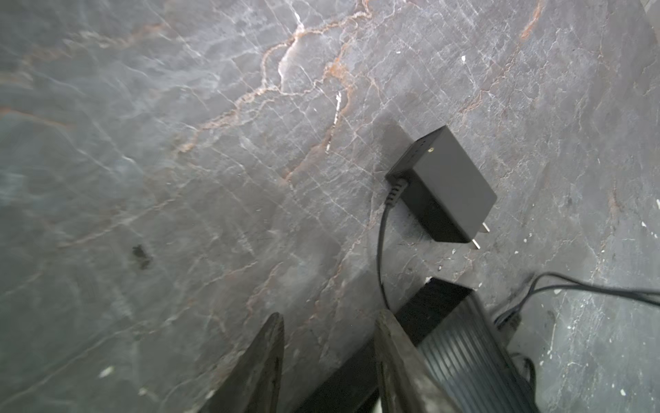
Q1. Checking: how far is the surface at (180, 341) from my camera right now in millimetres? A rough figure will do. Reply in plain English.
A1. The camera is 92 mm from the surface at (180, 341).

Q2. From the camera's point of view, which is nearer: the surface at (200, 182) or the surface at (363, 120)? Reply in plain English.
A2. The surface at (200, 182) is closer.

Q3. The surface at (194, 138) from the surface at (291, 265), distance in millimetres? A rough figure will do. Reply in plain English.
A3. ~69 mm

Q4. what depth is the surface at (259, 268) at
(Unit: millimetres) A rough figure will do. Reply in plain English.
A4. Approximately 105 mm.

